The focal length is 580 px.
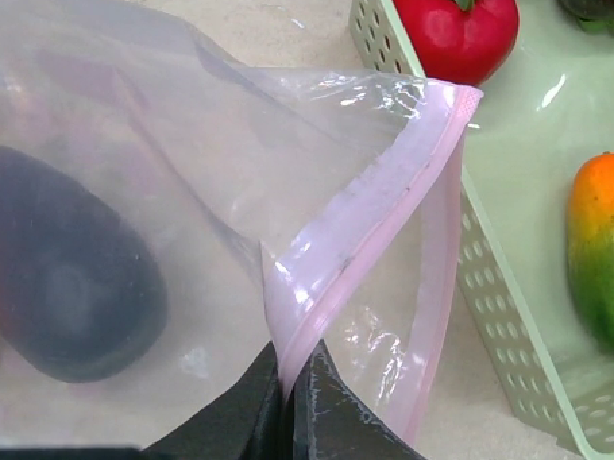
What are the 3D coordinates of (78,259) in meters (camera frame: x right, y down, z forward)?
(-0.100, 0.013, 0.258)

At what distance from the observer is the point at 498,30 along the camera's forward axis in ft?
0.99

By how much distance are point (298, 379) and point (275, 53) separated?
284 millimetres

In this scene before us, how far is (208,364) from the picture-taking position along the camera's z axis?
12.40 inches

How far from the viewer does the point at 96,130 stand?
334mm

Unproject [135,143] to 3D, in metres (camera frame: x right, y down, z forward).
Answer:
(-0.098, -0.049, 0.335)

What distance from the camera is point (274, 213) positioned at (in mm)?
335

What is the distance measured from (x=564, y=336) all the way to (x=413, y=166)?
24.7 centimetres

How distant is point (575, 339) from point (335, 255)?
267mm

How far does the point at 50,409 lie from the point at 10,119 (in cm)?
16.0

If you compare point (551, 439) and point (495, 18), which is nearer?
point (495, 18)

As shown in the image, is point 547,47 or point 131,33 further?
point 547,47

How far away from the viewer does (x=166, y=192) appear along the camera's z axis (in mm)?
331

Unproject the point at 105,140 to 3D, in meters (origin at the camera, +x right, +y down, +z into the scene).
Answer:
(-0.114, -0.050, 0.334)

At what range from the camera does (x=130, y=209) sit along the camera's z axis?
32.4cm

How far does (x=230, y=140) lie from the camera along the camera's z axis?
0.34 metres

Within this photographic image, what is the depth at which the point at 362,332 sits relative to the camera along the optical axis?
12.64 inches

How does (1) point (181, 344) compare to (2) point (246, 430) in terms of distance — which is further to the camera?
(1) point (181, 344)

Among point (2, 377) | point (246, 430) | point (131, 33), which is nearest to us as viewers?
point (246, 430)

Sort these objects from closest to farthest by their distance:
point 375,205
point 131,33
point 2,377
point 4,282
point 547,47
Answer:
point 375,205
point 4,282
point 2,377
point 131,33
point 547,47

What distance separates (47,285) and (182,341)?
0.08 m

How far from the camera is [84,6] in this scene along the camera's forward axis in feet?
1.15

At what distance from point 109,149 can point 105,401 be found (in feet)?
0.45
